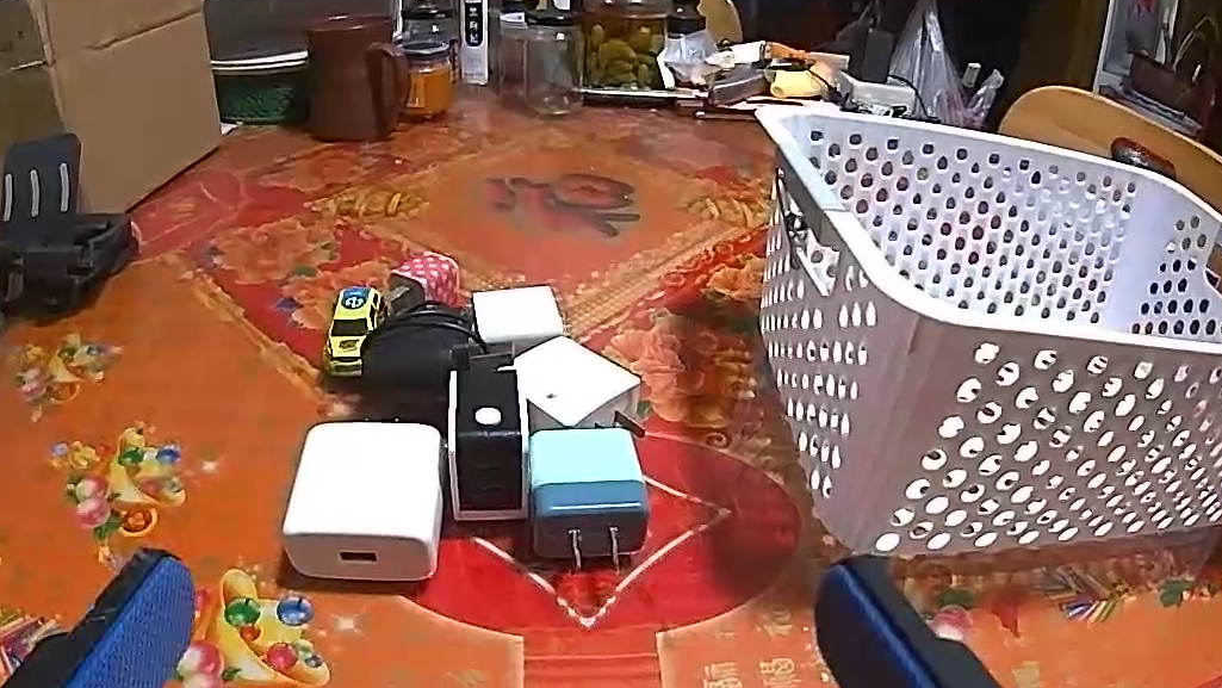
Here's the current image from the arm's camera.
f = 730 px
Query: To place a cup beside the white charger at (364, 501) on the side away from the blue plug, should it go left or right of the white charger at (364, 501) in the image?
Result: left
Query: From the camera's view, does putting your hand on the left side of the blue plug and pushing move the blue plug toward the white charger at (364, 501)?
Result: no
